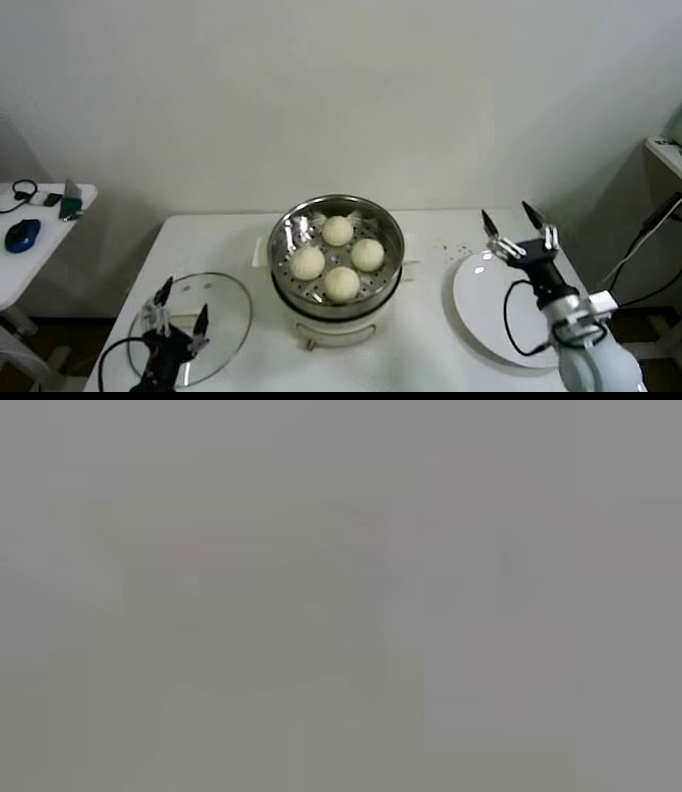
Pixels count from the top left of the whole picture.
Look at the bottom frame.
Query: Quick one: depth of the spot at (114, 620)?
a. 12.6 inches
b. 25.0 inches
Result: b.
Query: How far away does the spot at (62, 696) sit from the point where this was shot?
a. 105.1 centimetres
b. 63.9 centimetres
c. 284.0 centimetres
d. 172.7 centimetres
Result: b.
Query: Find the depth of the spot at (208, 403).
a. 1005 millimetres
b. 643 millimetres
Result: b.
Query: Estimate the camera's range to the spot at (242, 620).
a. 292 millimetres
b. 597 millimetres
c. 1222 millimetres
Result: b.
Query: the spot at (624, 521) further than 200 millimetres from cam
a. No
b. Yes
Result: b.
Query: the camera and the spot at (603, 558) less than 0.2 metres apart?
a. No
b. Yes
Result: a.
